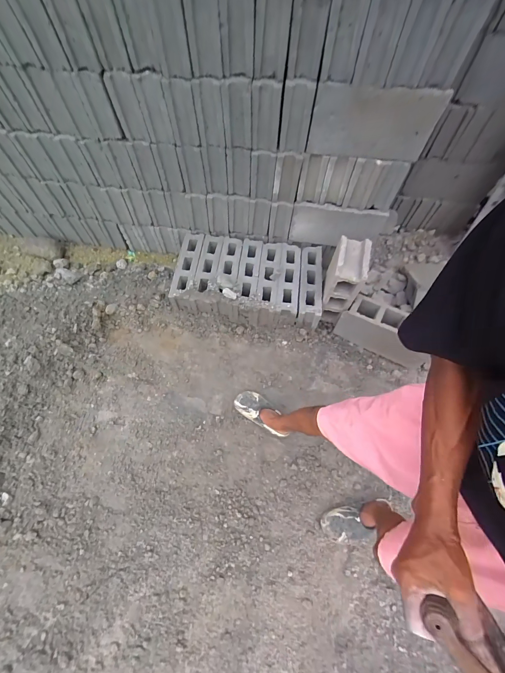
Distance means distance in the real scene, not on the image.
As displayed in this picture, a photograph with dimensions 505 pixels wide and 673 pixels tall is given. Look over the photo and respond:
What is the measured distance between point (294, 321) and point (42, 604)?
1.438 meters

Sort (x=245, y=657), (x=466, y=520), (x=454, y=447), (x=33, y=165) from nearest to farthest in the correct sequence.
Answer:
1. (x=454, y=447)
2. (x=466, y=520)
3. (x=245, y=657)
4. (x=33, y=165)

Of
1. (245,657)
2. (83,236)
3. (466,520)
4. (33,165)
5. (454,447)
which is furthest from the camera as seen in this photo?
(83,236)

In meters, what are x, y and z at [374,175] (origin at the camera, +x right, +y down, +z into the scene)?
(0.482, -0.640, 1.191)

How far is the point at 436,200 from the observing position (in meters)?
1.763

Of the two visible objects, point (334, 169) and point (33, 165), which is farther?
point (33, 165)

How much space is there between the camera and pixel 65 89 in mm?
1020

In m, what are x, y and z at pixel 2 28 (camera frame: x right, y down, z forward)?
(-0.782, -0.959, 0.905)

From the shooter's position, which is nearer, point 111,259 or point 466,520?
point 466,520

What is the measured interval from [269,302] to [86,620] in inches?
53.40

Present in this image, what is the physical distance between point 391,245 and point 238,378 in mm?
1254

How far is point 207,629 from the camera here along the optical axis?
92.9 centimetres

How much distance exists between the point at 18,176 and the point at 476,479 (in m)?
1.969

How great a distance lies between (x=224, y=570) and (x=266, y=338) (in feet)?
3.140

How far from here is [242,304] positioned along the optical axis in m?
1.314

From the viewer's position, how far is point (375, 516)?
3.333 feet

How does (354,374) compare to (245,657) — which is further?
(354,374)

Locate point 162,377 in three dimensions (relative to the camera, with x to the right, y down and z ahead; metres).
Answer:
(-0.426, 0.197, 1.337)

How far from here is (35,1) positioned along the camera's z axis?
84.1cm

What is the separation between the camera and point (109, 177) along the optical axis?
1295 mm

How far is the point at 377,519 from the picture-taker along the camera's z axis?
100.6 centimetres

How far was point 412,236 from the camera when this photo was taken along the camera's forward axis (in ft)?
6.052

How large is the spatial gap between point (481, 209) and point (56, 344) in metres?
2.218
